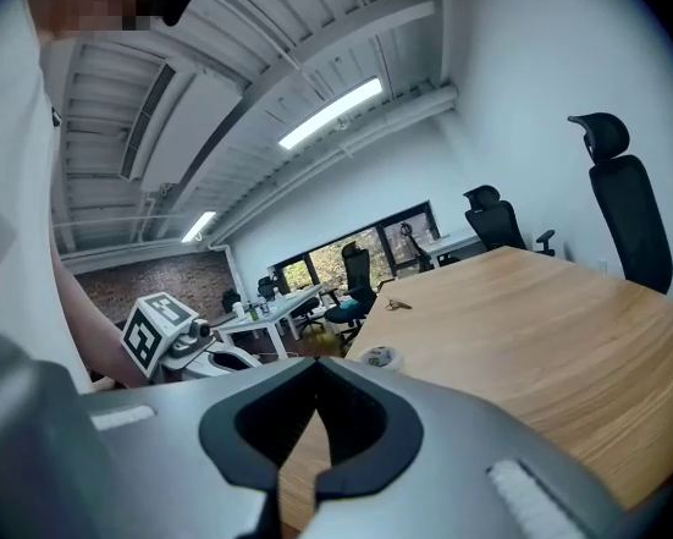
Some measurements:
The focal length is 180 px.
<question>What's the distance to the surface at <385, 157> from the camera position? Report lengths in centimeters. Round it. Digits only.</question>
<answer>266</answer>
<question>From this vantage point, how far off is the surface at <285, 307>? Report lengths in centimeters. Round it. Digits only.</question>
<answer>162</answer>
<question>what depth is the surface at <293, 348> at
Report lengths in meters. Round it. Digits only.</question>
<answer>2.42</answer>
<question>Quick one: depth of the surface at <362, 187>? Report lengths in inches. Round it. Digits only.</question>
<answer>115</answer>
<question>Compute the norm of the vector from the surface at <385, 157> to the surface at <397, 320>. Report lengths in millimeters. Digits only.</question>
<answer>2893</answer>
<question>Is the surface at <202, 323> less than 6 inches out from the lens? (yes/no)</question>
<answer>no</answer>
